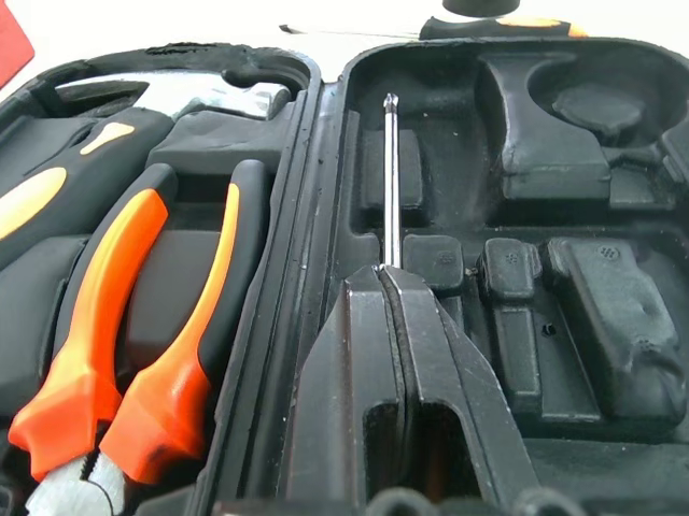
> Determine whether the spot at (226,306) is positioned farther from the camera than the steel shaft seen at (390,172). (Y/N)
N
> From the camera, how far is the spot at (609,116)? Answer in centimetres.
16.3 centimetres
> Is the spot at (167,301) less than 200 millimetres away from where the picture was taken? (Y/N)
Y
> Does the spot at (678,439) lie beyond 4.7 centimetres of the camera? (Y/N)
Y
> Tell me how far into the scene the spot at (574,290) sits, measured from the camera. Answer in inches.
4.4 inches
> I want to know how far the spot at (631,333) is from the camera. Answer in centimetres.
10.2 centimetres
